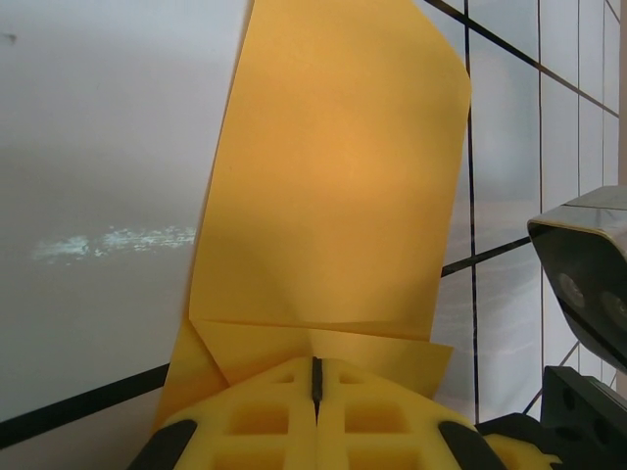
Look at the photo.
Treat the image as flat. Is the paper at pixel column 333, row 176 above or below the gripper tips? above
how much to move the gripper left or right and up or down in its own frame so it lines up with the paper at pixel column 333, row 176 right 0.4 cm, up 4.0 cm
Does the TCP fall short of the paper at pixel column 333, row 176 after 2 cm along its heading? yes
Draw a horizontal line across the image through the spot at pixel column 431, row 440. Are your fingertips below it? no
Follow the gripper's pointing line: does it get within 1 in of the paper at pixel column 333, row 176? no
